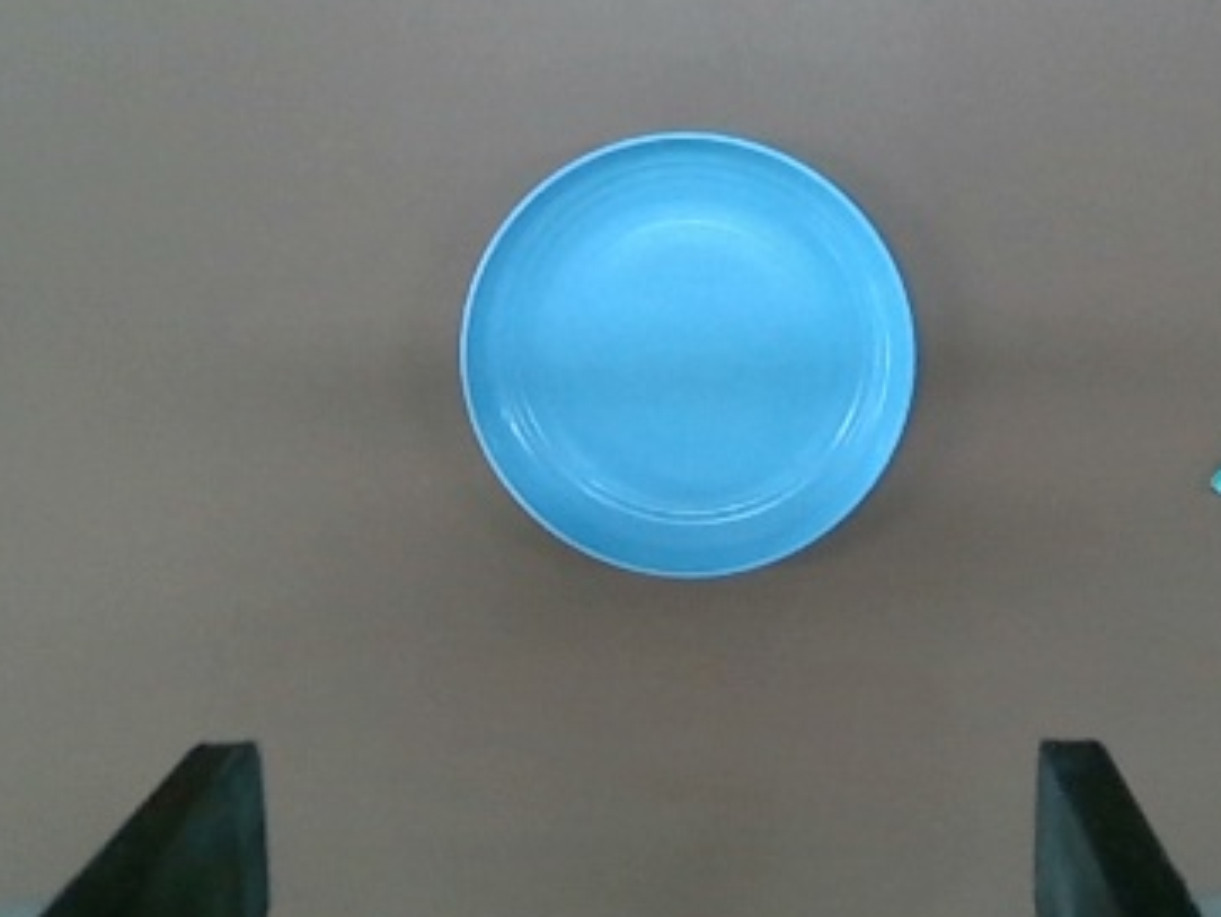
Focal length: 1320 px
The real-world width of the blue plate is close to 20cm.
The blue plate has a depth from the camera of 59cm.
